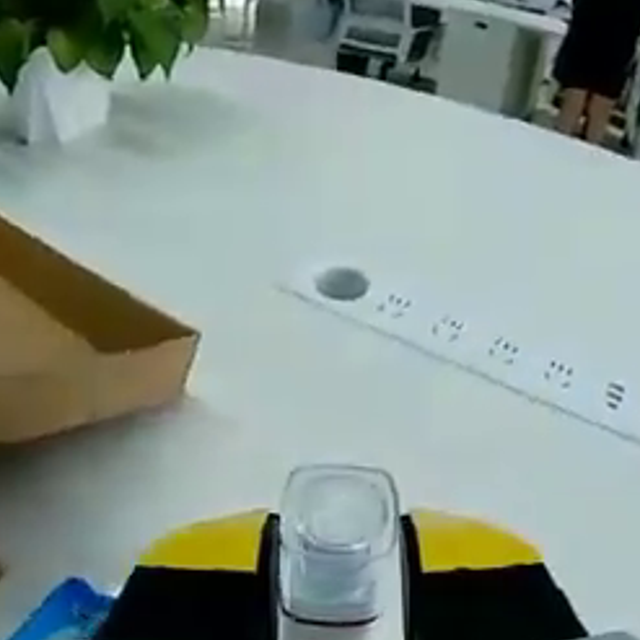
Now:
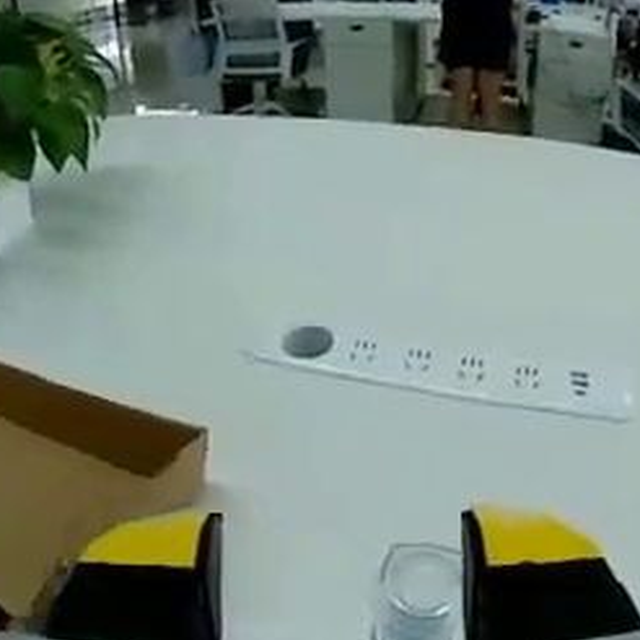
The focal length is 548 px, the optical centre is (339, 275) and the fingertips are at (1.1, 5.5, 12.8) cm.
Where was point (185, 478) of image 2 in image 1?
[162, 376]
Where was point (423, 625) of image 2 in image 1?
[338, 563]
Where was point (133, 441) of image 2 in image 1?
[121, 328]
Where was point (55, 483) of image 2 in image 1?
[36, 352]
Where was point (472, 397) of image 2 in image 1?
[496, 380]
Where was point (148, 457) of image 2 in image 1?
[126, 341]
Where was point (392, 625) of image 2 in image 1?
[300, 569]
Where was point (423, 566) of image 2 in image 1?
[339, 493]
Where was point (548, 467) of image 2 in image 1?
[553, 472]
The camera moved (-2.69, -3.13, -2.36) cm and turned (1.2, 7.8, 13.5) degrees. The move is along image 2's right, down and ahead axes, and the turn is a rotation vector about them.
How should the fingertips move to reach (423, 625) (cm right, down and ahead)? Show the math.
Match in image 1: (338, 563)
Lens distortion: too large to triangulate
Depth ≈ 14.1 cm
Right of the camera ≈ 2.6 cm
Down from the camera ≈ 10.7 cm
From the fingertips = (right, down, depth) - fingertips = (2.6, 10.7, 14.1) - (1.1, 5.5, 12.8) = (1.5, 5.2, 1.3) cm
Between the fingers? no
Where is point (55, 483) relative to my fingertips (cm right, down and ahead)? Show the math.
Match in image 1: (36, 352)
Lens distortion: too large to triangulate
Depth ≈ 28.0 cm
Right of the camera ≈ -17.1 cm
Down from the camera ≈ 12.5 cm
From the fingertips = (right, down, depth) - fingertips = (-17.1, 12.5, 28.0) - (1.1, 5.5, 12.8) = (-18.2, 7.0, 15.2) cm
Between the fingers? no
